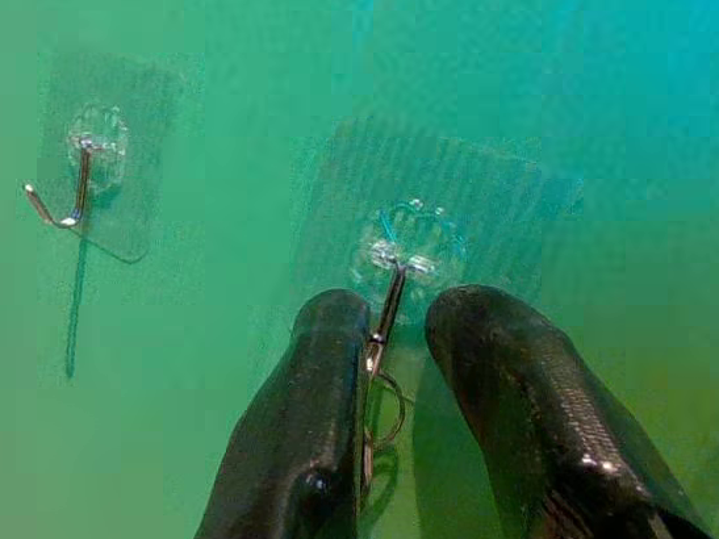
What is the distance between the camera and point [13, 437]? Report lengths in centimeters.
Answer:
19.4 centimeters.
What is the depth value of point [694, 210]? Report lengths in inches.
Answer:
3.5 inches.
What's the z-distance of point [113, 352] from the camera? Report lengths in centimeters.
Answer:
16.1 centimeters.
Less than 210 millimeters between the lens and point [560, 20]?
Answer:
Yep.
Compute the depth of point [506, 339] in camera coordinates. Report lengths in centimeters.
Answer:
7.9 centimeters.
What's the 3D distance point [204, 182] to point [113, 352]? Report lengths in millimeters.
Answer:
63 millimeters.
